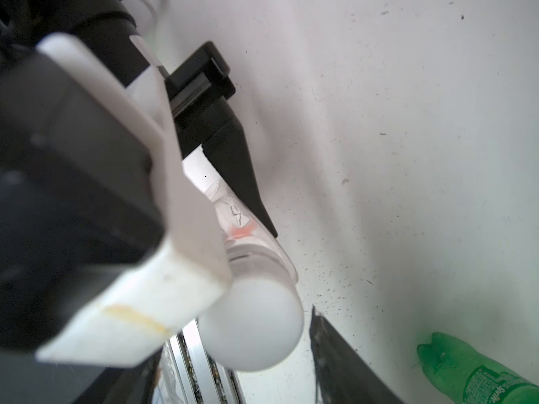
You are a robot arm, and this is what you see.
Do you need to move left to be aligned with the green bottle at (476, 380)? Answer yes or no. no
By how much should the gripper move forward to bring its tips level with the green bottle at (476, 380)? Still 0.071m.
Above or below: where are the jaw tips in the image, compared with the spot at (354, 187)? In the image, the jaw tips are below the spot at (354, 187).
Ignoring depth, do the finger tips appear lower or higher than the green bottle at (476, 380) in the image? The finger tips are higher in the image.
